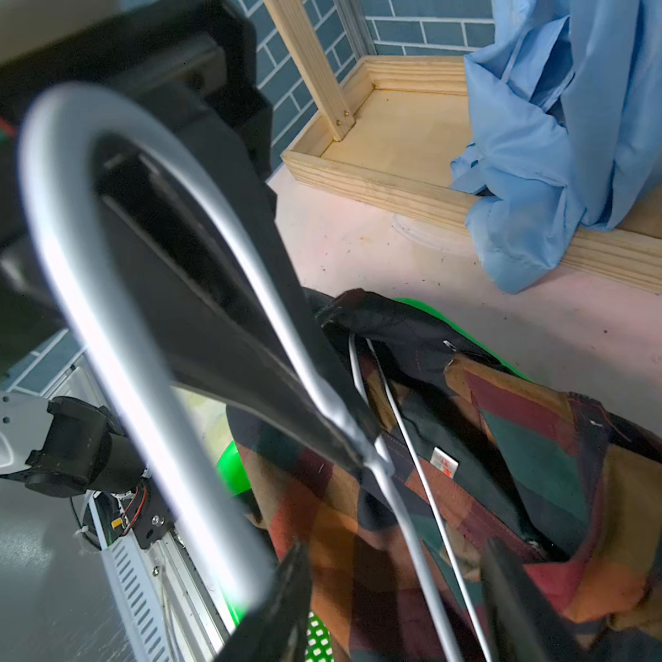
Prompt: State whether the white tag appears left or right of the gripper.
Response: Confirmed: right.

Prompt: Along the gripper's pointing direction, how far is the fingertip plane from the white tag?
Response: 11.9 centimetres ahead.

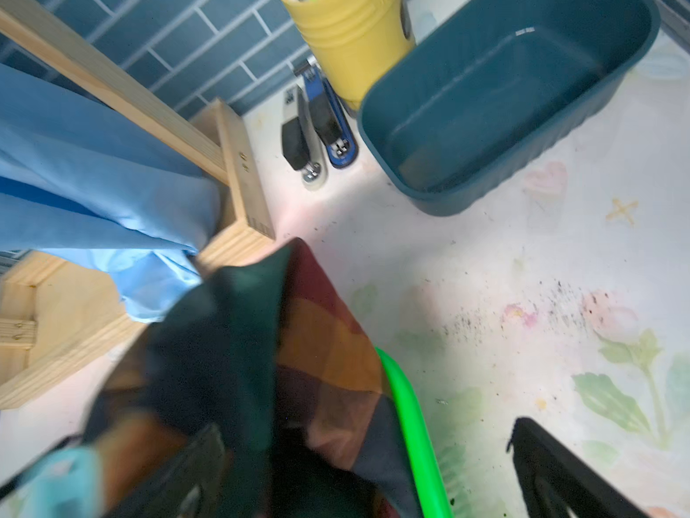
Prompt: State whether the yellow cup appears left or right of the gripper.
Response: Confirmed: left.

Prompt: Along the gripper's pointing direction, how far is the fingertip plane from the dark blue tub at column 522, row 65?
Response: 33.3 centimetres ahead.

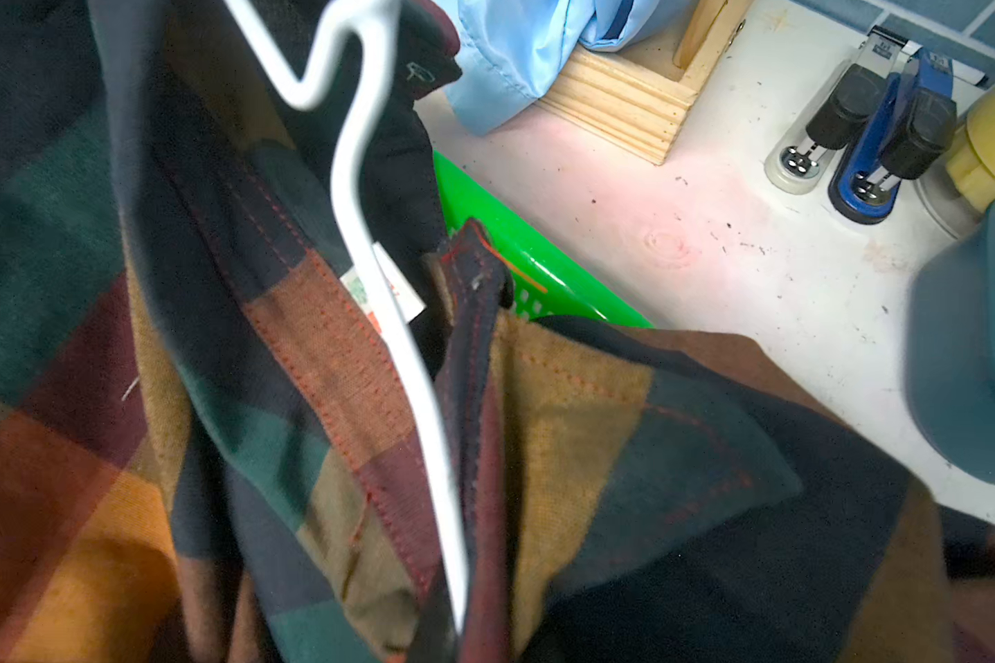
Prompt: State whether the dark blue bin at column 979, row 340 appears left or right of the gripper.
Response: Confirmed: right.

Prompt: Along the gripper's pointing direction, how far is the fingertip plane from the dark blue bin?
Response: 13.9 centimetres ahead.

